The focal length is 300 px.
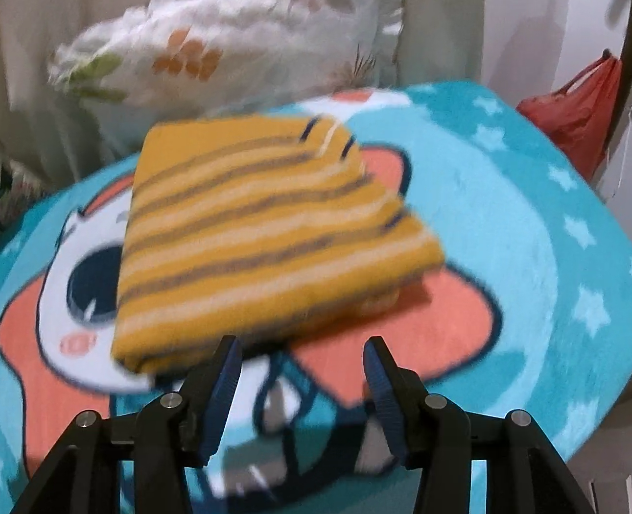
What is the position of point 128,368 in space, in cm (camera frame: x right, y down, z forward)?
(-11.0, 6.6, 14.4)

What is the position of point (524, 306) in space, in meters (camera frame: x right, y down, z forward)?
(0.160, 0.037, 0.188)

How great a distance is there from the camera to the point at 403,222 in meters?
0.18

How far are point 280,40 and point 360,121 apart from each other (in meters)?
0.14

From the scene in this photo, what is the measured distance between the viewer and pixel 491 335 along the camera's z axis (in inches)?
7.09

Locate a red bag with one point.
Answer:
(581,112)

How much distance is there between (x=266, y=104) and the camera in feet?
1.19

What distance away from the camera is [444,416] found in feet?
0.22

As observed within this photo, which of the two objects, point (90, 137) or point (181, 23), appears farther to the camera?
point (90, 137)

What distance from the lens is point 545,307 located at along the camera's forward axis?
7.26 inches

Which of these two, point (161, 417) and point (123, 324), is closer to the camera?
point (161, 417)

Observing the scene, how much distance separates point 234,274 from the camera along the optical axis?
159 mm

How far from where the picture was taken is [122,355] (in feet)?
0.45

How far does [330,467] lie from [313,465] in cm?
1.0

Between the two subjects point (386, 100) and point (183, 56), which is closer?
point (183, 56)

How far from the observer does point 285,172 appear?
0.680ft

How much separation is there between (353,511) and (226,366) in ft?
0.41

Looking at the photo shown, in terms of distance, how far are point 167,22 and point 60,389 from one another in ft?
1.27
